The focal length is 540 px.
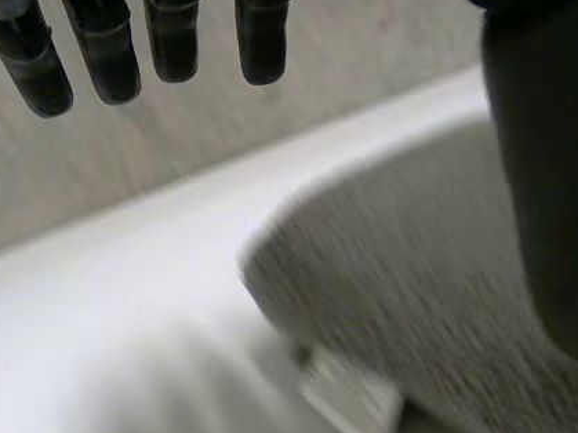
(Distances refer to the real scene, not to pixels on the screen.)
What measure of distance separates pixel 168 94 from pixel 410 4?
387 millimetres

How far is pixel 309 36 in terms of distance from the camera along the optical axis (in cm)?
72.7

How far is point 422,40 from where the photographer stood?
82.0 centimetres

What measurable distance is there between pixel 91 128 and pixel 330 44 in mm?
335

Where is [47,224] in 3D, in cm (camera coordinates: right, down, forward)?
(-26.9, 0.9, 59.6)

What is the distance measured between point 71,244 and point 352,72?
0.445 meters

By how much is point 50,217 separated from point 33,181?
43mm

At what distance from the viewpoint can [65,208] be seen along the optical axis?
604 mm

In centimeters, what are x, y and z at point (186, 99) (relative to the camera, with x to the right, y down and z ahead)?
(-12.3, -13.9, 65.7)

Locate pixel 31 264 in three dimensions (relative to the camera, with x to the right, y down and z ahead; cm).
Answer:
(-25.4, 4.7, 52.3)

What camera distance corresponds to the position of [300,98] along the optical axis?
28.80 inches

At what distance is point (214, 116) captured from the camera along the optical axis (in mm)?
677

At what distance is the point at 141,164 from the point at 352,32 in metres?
0.344

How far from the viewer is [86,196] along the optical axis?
61.3cm

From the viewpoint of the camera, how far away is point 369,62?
2.554 feet

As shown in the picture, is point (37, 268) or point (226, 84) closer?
point (37, 268)

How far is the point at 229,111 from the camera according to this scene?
68.7cm

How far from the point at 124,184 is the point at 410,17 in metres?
0.476

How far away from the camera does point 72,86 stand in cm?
59.1
